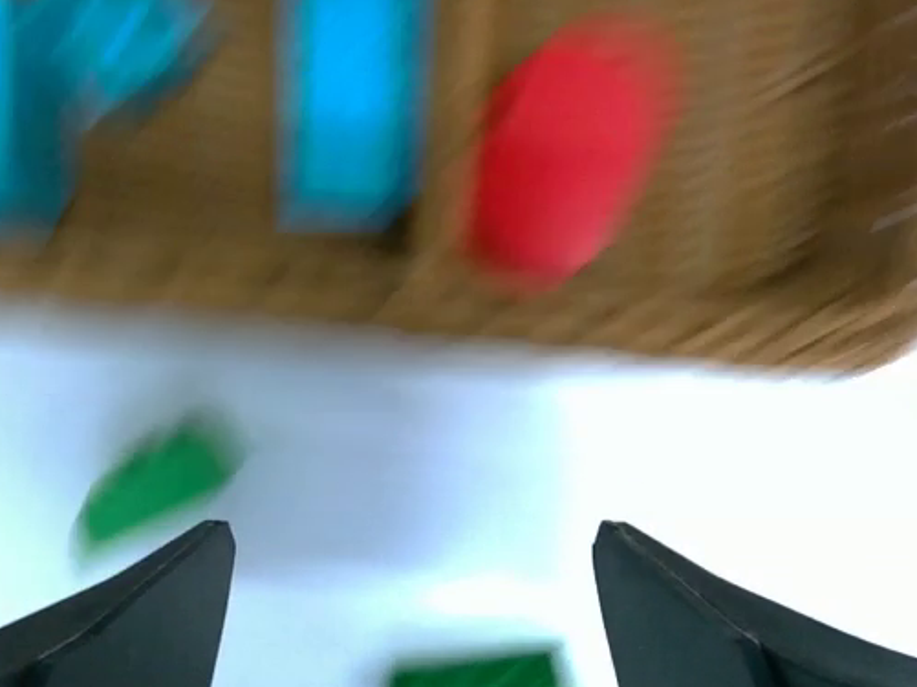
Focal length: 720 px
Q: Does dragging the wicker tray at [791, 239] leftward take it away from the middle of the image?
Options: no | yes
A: no
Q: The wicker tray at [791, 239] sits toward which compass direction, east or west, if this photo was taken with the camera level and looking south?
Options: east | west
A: west
